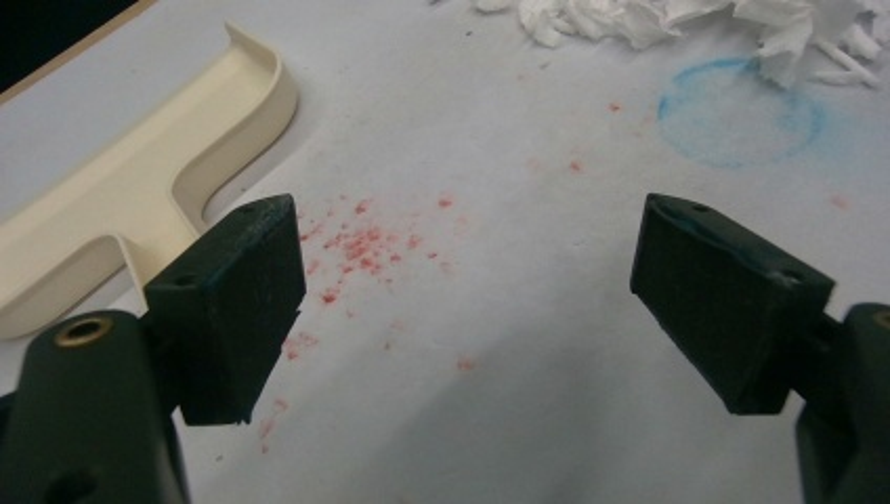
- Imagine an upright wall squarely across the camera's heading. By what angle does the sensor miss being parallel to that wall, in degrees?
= 54
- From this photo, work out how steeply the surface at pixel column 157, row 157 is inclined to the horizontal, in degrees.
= 1
